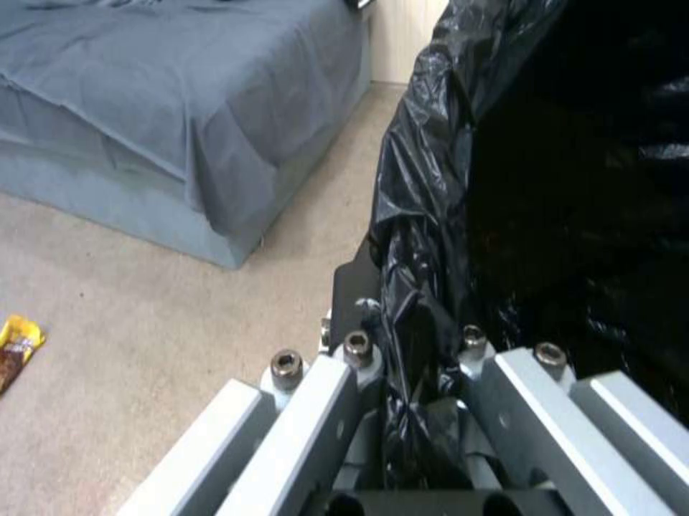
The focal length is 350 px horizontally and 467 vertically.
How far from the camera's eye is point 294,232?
77.6cm

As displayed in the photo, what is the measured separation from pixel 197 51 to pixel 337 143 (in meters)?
0.427

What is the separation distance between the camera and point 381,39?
1.103 m

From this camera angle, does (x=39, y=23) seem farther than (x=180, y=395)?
Yes

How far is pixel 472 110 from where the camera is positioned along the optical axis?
12.5cm

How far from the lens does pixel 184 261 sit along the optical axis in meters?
0.764

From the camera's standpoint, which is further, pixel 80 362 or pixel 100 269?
pixel 100 269

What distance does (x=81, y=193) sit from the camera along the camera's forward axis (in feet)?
2.741

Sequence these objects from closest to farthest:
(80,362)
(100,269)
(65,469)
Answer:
(65,469) < (80,362) < (100,269)

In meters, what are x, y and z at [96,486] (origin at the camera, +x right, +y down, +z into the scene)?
(-0.349, 0.237, 0.493)

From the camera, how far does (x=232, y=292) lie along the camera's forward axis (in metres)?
0.692

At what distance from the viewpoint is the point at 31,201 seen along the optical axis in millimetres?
1006

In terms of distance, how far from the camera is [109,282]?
756 millimetres

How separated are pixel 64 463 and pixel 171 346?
0.188 metres

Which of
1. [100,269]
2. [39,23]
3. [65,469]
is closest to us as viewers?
[65,469]

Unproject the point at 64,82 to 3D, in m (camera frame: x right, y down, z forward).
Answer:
(-0.508, -0.247, 0.634)

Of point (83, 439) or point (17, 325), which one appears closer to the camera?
point (83, 439)

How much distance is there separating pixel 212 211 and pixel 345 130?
1.778 feet

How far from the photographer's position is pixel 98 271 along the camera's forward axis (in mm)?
781

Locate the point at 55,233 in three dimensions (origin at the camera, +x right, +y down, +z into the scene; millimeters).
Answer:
(-738, -56, 893)

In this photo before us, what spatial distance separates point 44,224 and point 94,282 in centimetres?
32.0

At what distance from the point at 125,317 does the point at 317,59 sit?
1.837ft

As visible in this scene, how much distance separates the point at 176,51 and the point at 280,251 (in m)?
0.347
